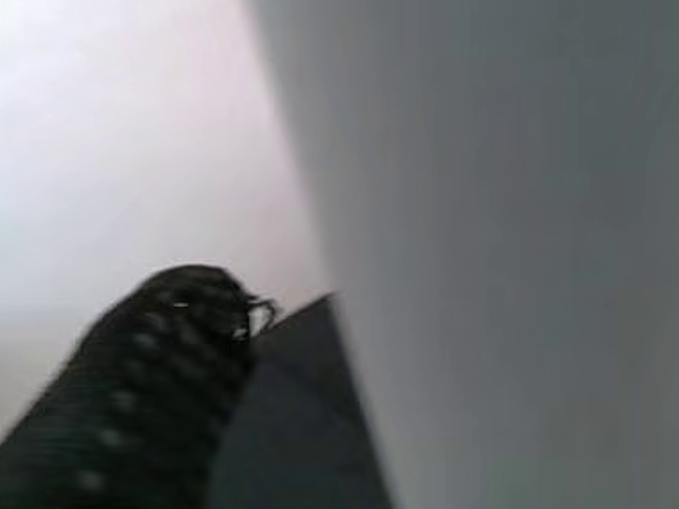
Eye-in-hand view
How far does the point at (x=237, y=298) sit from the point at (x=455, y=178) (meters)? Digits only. 0.053
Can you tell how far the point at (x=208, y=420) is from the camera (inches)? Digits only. 3.0
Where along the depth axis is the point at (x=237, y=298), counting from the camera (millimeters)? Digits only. 93
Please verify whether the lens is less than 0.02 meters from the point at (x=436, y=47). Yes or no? no
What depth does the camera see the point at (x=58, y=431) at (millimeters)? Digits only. 65
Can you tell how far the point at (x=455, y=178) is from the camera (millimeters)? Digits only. 46
